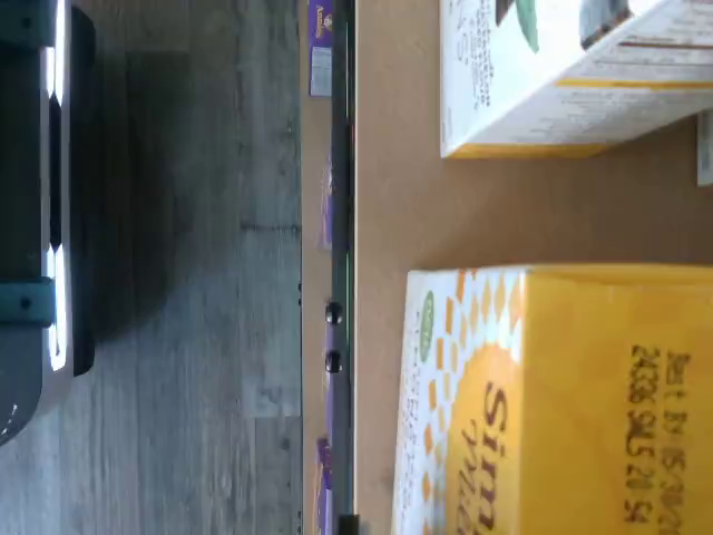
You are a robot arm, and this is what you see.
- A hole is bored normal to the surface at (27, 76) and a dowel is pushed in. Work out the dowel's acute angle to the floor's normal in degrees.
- 7°
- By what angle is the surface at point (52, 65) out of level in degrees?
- 88°
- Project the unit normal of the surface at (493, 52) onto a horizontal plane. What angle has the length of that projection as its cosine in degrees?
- 0°
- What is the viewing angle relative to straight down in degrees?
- 5°
